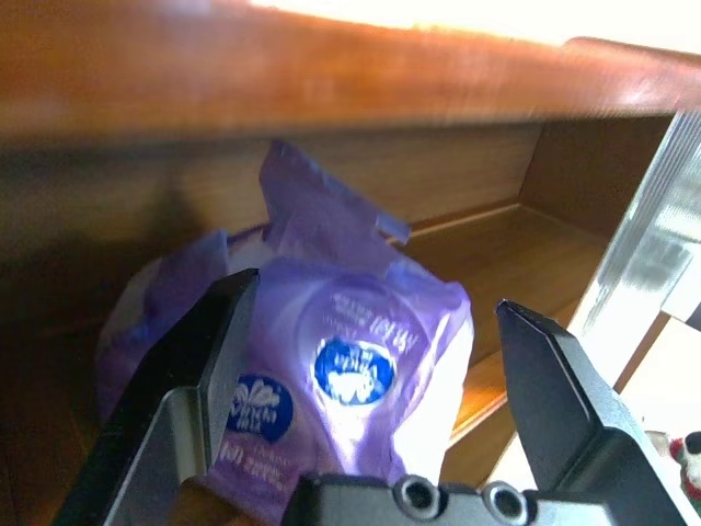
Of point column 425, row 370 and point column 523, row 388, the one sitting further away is point column 425, row 370.
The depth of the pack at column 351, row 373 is 130 mm.
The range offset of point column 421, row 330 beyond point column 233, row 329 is 37 mm.
